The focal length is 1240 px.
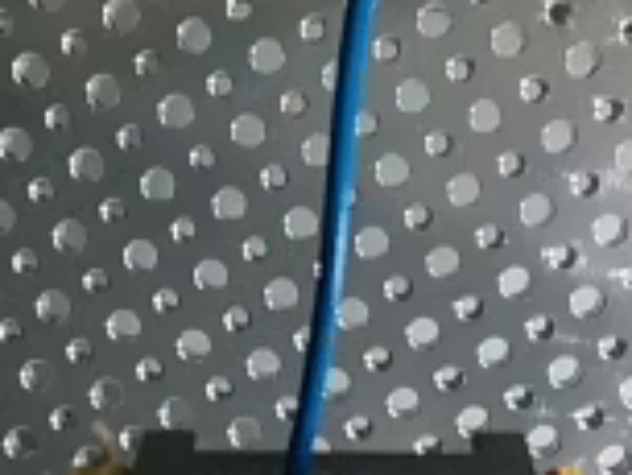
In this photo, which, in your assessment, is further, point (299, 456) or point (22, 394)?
point (22, 394)

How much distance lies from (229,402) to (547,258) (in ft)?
0.312

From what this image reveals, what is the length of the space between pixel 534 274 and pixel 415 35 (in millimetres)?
71

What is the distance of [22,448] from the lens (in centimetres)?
34.6

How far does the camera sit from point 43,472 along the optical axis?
34.4 cm

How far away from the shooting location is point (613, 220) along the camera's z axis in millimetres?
333

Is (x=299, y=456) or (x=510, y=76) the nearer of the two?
(x=299, y=456)

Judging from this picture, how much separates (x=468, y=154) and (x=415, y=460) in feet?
0.696

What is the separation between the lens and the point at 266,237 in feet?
1.102

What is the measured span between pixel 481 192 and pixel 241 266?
0.067m

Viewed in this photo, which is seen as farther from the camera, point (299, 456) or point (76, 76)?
point (76, 76)

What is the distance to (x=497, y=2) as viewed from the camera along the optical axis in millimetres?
328

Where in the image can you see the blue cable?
[344,159]

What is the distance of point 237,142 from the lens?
0.334m

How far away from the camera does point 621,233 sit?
1.093 ft

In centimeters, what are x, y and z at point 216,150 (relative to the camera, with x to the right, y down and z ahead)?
(-2.6, -2.3, 33.4)

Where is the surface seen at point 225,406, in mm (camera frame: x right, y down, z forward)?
(-25, 47, 340)

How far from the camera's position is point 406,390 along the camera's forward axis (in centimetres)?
34.0
